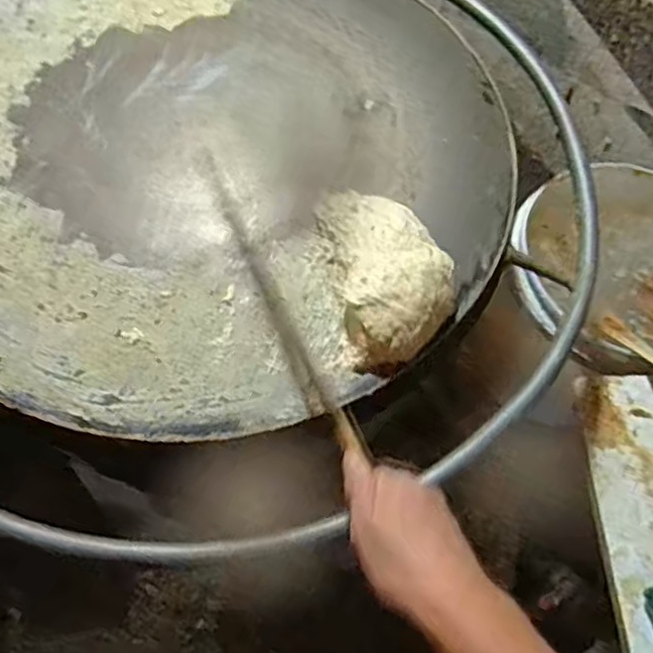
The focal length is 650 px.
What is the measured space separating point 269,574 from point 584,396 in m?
0.753

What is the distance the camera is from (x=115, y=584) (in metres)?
1.237

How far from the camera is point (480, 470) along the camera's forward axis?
1126mm

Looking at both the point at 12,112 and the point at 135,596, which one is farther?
the point at 135,596

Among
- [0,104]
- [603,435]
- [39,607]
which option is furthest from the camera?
[39,607]

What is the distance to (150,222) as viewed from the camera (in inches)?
23.29

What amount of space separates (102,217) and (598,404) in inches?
21.92

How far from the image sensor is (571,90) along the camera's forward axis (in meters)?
0.983

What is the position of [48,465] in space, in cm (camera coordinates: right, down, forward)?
(-53.3, 26.6, 122.1)

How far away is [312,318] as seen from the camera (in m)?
0.567

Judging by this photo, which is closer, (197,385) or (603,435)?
(197,385)

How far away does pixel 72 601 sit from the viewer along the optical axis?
4.002 feet

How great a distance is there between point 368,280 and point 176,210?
19.9cm

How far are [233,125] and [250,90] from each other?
0.052 m

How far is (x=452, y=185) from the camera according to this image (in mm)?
651

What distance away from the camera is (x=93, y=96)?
0.658 meters

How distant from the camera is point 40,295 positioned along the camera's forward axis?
21.84 inches

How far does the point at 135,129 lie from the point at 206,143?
0.250 feet

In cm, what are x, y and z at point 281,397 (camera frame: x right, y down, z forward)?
(-3.8, 5.8, 53.4)

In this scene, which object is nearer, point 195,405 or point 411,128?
point 195,405

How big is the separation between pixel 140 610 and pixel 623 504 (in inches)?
36.18

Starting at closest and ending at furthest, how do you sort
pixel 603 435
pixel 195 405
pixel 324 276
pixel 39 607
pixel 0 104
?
pixel 195 405
pixel 324 276
pixel 0 104
pixel 603 435
pixel 39 607

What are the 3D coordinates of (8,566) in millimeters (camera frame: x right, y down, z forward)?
(-597, 449, 1198)
